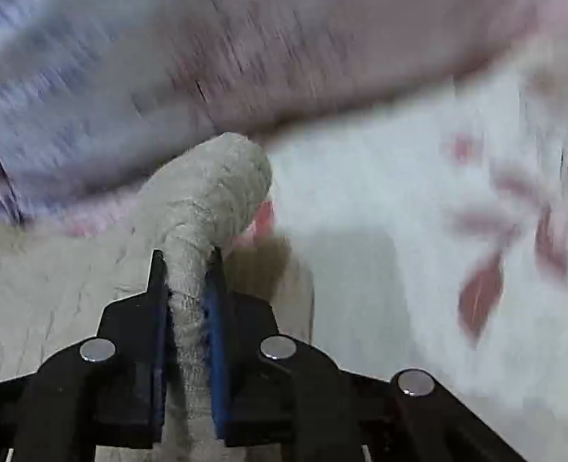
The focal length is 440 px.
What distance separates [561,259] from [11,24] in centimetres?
31.8

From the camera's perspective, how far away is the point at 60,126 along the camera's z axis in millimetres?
255

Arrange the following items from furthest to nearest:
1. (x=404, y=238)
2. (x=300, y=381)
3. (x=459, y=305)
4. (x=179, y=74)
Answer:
(x=179, y=74)
(x=404, y=238)
(x=459, y=305)
(x=300, y=381)

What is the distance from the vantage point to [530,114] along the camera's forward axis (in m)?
0.217

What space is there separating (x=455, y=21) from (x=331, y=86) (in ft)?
0.279

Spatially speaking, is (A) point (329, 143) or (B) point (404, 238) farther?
(A) point (329, 143)

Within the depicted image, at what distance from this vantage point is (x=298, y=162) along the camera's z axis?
258 mm

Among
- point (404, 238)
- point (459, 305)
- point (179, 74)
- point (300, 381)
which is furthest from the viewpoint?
point (179, 74)

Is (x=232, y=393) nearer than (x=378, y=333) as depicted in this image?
Yes

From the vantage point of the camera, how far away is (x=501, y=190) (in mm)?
202

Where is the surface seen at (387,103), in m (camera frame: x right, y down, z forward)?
(0.066, -0.075, 0.260)

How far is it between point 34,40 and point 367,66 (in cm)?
19.7

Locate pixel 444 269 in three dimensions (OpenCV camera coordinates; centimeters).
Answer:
(7.3, 1.9, 19.1)

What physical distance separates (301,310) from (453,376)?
7.6 centimetres

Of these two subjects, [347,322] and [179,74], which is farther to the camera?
[179,74]

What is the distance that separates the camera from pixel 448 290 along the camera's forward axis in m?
0.185

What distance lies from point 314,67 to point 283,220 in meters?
0.087

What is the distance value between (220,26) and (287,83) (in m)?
0.053

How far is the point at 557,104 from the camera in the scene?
0.213 m

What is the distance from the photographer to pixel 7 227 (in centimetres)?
29.4

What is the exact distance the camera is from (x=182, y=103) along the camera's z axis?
25.1 cm

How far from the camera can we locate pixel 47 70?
0.744 feet

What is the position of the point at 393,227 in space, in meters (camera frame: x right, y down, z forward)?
(0.054, 0.000, 0.213)
